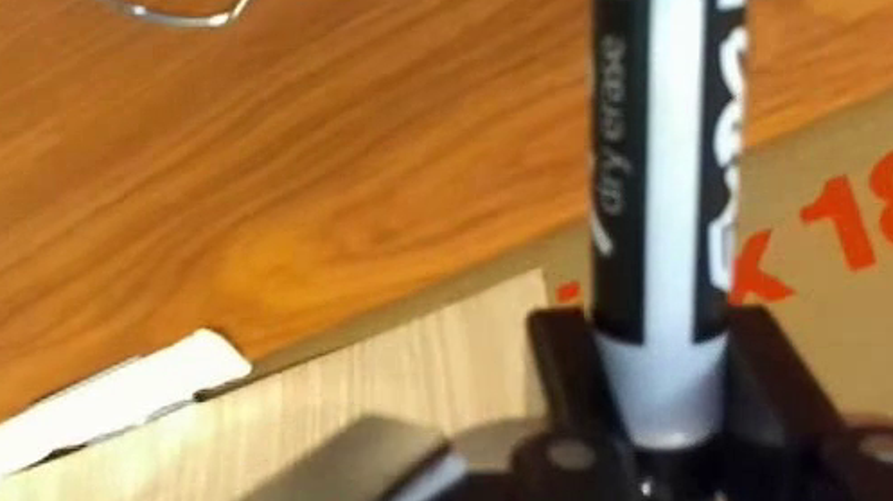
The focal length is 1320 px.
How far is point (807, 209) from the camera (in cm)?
34.9
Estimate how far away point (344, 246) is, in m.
0.390
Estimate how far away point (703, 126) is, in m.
0.143
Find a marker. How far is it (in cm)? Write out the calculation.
Position in the image: (669, 33)
Edge pixels: (594, 30), (745, 32)
Apparent size = sqrt((745 - 594)**2 + (32 - 30)**2) = 151 px
Physical size ~ 1.6 cm
Distance = focal length * physical size / apparent size = 1320 * 1.6 / 151 = 14.0 cm
